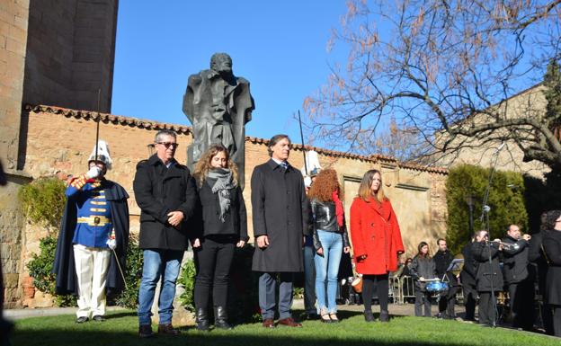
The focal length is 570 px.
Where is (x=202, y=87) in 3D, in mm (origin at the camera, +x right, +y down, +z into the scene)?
(-950, -1043, 7008)

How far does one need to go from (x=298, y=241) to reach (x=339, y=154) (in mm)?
13954

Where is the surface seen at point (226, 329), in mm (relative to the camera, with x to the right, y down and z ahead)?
(-538, 1547, 5672)

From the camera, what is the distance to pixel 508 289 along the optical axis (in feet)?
33.7

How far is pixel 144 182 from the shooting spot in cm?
546

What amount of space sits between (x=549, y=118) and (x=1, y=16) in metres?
13.1

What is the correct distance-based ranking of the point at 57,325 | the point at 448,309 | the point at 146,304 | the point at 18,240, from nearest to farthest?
1. the point at 146,304
2. the point at 57,325
3. the point at 448,309
4. the point at 18,240

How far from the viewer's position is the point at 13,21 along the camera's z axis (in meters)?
14.3

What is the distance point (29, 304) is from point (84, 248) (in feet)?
23.4

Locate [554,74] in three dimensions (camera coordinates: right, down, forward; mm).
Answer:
(5722, -2067, 11992)

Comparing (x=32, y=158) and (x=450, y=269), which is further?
(x=32, y=158)

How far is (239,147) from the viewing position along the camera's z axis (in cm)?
717

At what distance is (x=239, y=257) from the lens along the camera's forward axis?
6609mm

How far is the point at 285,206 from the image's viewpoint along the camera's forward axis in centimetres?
619

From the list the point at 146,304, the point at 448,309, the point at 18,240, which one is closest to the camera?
the point at 146,304

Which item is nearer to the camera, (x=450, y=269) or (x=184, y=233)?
(x=184, y=233)

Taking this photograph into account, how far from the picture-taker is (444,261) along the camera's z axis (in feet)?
38.7

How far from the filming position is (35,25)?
1597 centimetres

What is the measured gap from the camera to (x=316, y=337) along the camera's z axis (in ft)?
17.0

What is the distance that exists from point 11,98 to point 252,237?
7.70 metres

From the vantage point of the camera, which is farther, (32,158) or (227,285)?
(32,158)

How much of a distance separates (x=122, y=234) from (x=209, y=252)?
206 cm

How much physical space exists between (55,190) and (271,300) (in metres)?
9.51
